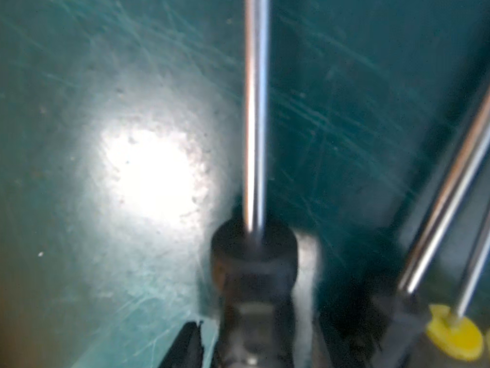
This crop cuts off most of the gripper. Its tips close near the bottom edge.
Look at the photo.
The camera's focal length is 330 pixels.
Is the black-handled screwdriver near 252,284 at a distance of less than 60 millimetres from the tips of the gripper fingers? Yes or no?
yes
